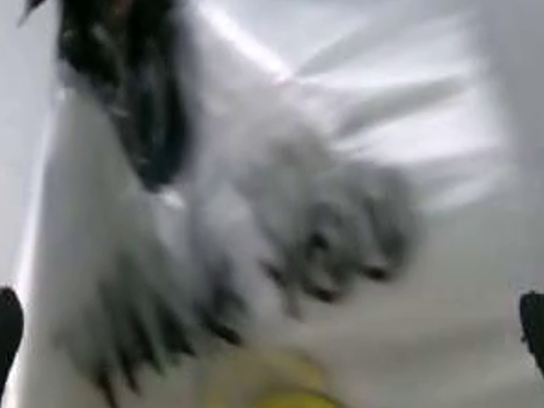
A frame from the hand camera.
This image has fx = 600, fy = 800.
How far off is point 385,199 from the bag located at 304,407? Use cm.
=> approx. 10.9 centimeters
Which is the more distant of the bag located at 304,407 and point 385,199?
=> the bag located at 304,407
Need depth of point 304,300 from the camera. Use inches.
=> approx. 12.2 inches
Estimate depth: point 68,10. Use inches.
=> approx. 12.8 inches
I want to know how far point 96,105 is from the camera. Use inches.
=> approx. 13.5 inches
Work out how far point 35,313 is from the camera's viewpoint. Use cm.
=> approx. 32.3 centimeters
